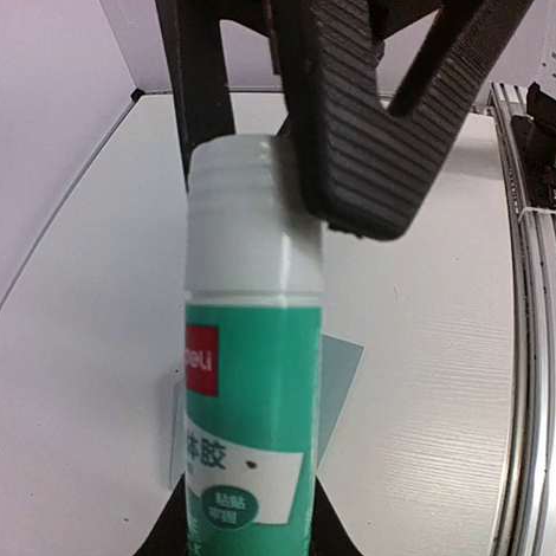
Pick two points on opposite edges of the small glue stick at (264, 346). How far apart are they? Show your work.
Real size ~ 1.8 cm
Opposite edges: (186, 345), (320, 348)
Size in the image = sqrt((320 - 186)**2 + (348 - 345)**2) = 134 px
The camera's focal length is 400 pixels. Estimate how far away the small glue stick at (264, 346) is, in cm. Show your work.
Depth = focal length * real size / size in the image = 400 * 1.8 / 134 = 5.4 cm
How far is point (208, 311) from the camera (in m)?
0.05
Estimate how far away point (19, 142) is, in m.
0.56
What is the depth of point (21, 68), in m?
0.53
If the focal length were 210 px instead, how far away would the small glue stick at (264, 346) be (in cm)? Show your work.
Depth = focal length * real size / size in the image = 210 * 1.8 / 134 = 2.8 cm
